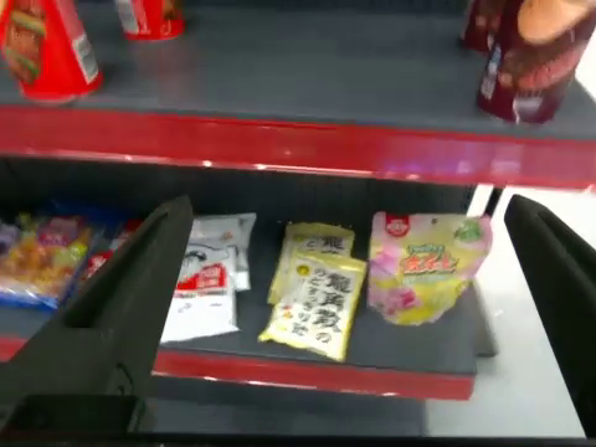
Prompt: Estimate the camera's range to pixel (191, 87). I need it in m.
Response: 0.37 m

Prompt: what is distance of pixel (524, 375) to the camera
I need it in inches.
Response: 44 in

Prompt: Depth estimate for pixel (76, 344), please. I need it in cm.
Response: 8 cm

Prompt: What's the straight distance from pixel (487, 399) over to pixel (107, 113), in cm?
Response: 113 cm

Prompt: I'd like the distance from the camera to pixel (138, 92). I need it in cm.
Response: 36 cm

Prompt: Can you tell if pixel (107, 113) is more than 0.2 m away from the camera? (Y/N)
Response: Y

